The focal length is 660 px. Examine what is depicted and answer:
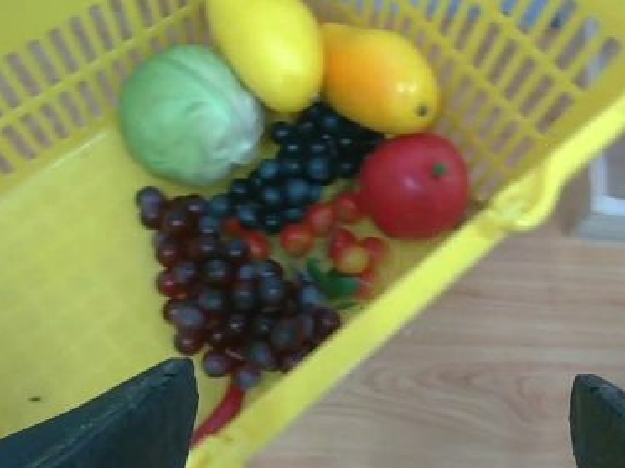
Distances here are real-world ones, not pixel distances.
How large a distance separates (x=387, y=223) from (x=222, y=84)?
0.15m

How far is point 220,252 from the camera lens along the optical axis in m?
0.46

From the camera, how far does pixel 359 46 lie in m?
0.46

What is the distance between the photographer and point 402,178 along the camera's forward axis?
1.497 ft

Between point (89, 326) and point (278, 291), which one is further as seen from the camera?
point (89, 326)

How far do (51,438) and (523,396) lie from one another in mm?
428

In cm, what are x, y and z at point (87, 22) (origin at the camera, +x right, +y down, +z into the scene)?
(-14.4, -13.5, 45.5)

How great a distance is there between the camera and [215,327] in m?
0.44

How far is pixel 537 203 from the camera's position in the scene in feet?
0.85

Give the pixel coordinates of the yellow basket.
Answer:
(577, 126)

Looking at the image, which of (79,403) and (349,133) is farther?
(349,133)

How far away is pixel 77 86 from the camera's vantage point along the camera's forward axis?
0.49 m

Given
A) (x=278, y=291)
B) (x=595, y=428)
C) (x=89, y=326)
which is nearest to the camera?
(x=595, y=428)

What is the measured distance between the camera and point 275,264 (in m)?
0.45

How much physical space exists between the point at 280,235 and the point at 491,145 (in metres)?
0.17

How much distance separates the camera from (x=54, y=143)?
50.9 centimetres

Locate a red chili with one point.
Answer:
[220,411]

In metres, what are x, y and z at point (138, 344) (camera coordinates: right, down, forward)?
(-0.123, 0.079, 0.474)

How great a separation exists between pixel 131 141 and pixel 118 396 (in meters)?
0.37
